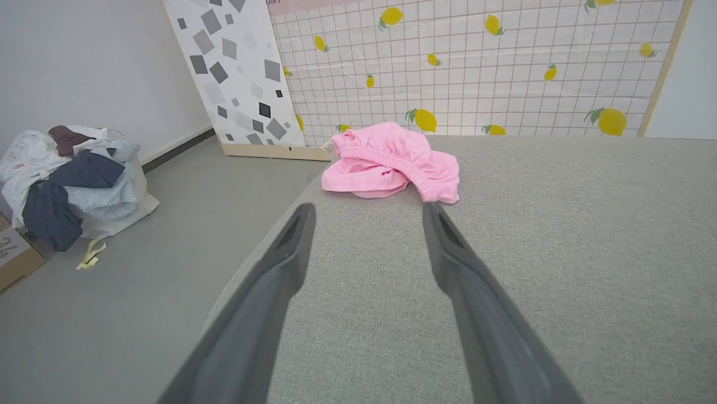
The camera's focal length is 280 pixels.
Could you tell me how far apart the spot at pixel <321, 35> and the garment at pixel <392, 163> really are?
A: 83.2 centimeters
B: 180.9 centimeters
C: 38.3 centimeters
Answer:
A
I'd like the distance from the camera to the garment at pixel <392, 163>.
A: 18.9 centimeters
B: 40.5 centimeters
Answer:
B
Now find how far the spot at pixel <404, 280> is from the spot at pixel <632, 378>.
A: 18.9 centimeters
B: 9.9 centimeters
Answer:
A
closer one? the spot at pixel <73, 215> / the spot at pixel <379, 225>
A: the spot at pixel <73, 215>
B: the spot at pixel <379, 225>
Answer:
B
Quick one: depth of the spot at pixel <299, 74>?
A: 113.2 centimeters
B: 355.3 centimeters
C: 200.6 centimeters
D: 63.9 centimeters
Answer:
A
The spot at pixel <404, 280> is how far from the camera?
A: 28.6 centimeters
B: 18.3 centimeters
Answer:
A
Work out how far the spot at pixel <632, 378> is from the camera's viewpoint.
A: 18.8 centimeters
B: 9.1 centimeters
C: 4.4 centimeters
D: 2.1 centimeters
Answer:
A
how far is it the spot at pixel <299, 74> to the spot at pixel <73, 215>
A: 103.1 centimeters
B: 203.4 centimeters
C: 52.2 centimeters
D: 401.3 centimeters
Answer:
A
